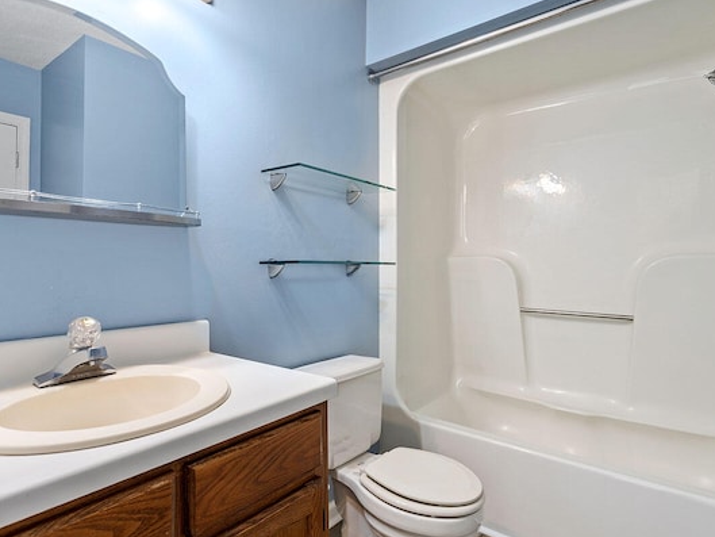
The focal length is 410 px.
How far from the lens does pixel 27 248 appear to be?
3.01 feet

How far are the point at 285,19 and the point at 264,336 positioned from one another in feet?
3.94

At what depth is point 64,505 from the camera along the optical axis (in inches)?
20.7

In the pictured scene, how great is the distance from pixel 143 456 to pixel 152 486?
0.18ft

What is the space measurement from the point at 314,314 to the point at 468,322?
3.60 ft

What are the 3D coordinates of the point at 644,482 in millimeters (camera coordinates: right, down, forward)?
(935, 698, 1388)

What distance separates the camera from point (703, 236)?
73.5 inches

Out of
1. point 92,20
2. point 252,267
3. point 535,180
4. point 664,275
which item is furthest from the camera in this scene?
point 535,180

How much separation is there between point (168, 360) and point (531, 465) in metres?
1.35

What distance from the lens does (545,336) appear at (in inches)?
87.5

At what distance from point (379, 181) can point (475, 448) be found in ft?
4.14

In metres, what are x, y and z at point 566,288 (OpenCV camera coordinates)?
(1.08, 0.10, 2.18)

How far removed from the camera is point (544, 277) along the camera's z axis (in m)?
2.25

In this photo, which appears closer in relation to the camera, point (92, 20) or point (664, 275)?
point (92, 20)

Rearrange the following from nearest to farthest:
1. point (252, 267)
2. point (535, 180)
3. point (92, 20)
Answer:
point (92, 20) → point (252, 267) → point (535, 180)

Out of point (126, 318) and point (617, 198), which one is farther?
point (617, 198)

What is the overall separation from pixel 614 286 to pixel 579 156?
0.68 metres

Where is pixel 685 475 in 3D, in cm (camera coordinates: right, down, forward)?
(136, 85, 176)

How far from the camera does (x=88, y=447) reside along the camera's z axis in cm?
58

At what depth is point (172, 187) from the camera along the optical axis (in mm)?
1194

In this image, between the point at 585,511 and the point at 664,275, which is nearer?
the point at 585,511

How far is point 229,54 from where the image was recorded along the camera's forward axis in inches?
53.4

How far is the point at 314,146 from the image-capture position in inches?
66.2
